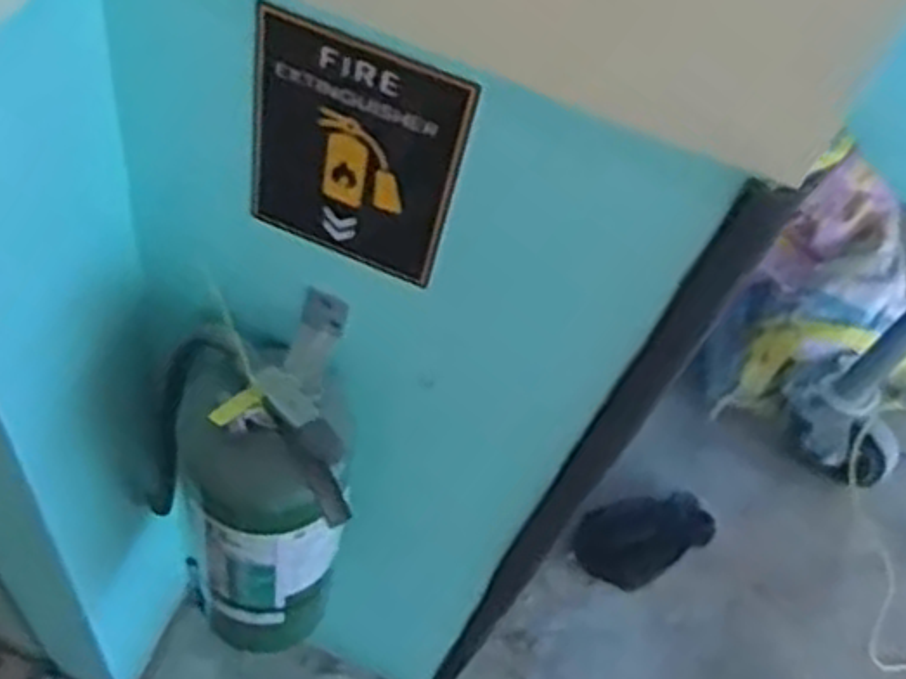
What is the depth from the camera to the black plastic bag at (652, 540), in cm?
160.2
